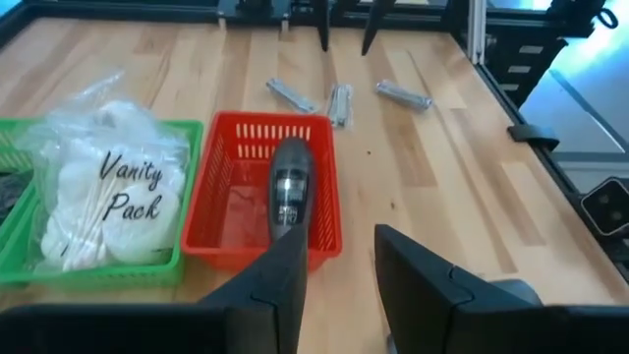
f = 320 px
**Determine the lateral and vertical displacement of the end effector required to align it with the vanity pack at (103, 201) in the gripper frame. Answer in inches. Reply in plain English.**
Aligning the claw with the vanity pack at (103, 201) in the gripper frame takes 6.0 in left and 1.1 in down.

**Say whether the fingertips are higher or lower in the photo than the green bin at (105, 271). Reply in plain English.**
In the photo, the fingertips appear higher than the green bin at (105, 271).

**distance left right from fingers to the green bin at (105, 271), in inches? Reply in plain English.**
The side-to-side move that centers the gripper on the green bin at (105, 271) is 5.9 in left.

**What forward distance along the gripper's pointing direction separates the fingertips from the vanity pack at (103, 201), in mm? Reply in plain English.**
In the gripper's forward direction, the gap from the tips to the vanity pack at (103, 201) measures 94 mm.

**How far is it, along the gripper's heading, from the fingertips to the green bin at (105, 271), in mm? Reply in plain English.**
Counting only the direction the gripper points, the green bin at (105, 271) is ahead of the jaw tips by 78 mm.

